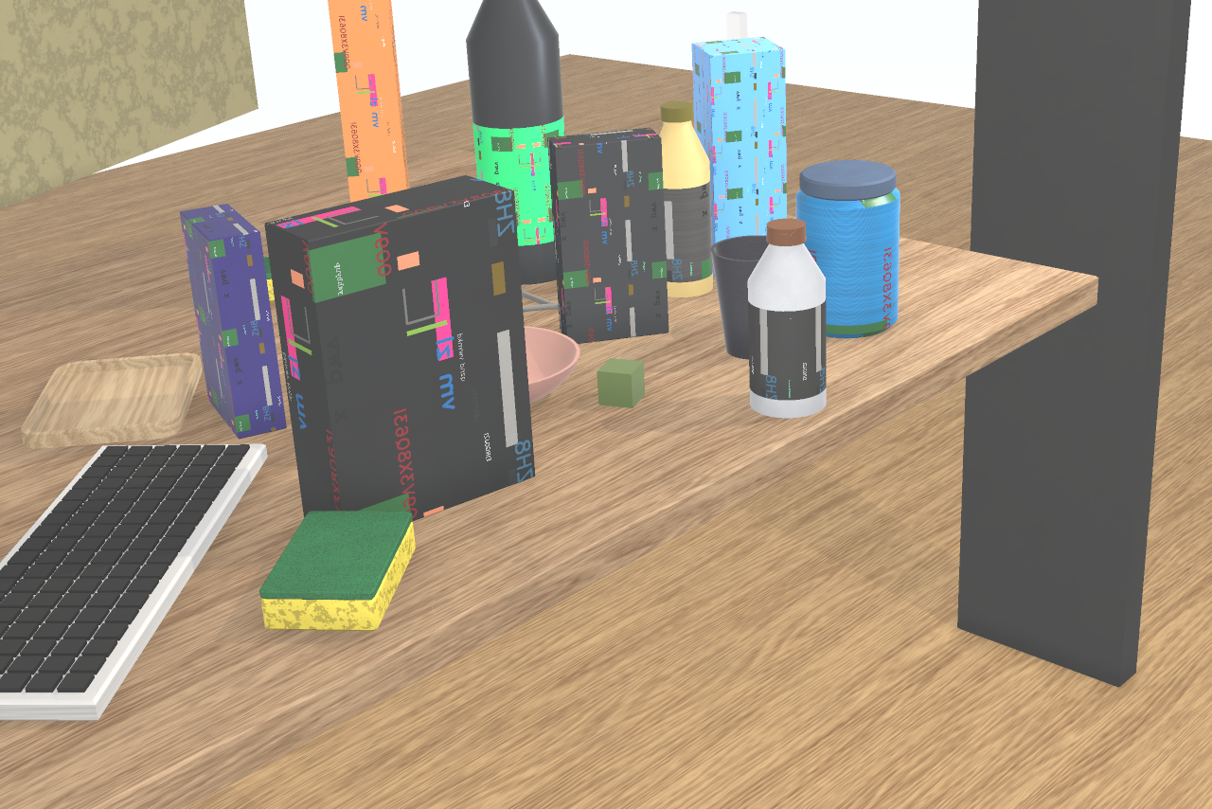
<question>Please tell me the depth of the box seen at [234, 319] as seen from the camera. Give it in meters. Leave out the unit.</question>
<answer>1.29</answer>
<question>Tell me how far into the scene the tray seen at [114, 401] sits, measured from the camera. Give it in meters. Leave out the unit.</question>
<answer>1.40</answer>
<question>the depth at the block seen at [620, 383]? Give it in meters. Leave out the unit.</question>
<answer>1.33</answer>
<question>depth from camera for pixel [790, 182]
Give it in meters. Leave out the unit.</question>
<answer>5.43</answer>
<question>At what distance from the camera does pixel [884, 290] appear? Give it in meters. Leave out the unit.</question>
<answer>1.45</answer>
